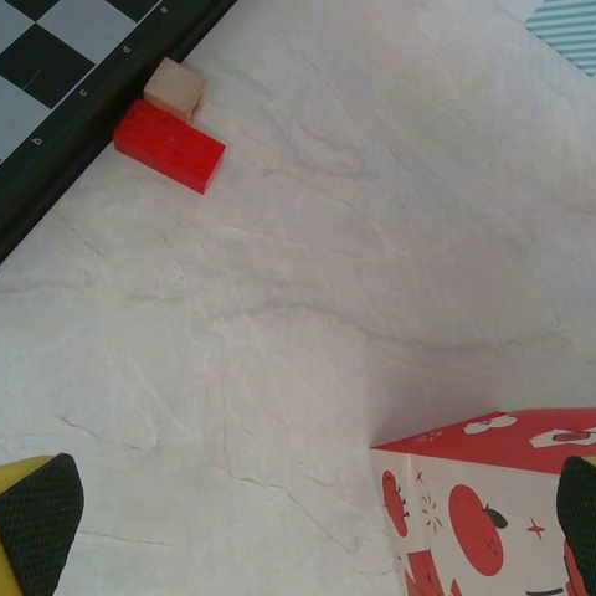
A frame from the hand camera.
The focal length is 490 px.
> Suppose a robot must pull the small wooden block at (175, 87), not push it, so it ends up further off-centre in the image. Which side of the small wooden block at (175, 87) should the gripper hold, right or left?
Left
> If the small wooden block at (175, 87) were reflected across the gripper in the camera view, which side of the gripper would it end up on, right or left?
Right
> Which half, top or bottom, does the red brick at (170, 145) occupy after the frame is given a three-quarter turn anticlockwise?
Top
